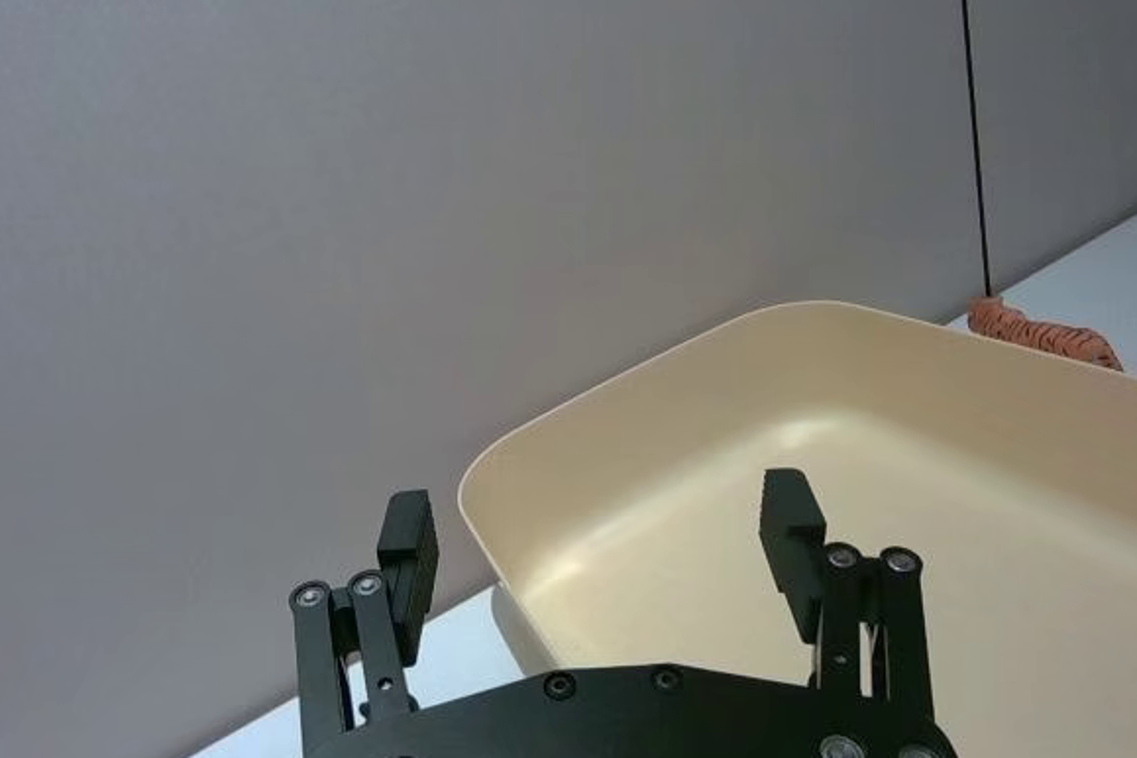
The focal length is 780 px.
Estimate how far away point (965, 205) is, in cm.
53.3
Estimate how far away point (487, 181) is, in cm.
36.4
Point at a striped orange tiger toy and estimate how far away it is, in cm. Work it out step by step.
Location: (996, 321)
Endpoints: (971, 309), (1117, 357)
Size in pixels = √((1117 − 971)² + (357 − 309)²) = 154 px
Physical size ≈ 8.3 cm
Distance from the camera = focal length × physical size ÷ size in pixels = 780 × 8.3 ÷ 154 = 42.0 cm
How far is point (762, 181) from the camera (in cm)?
44.3
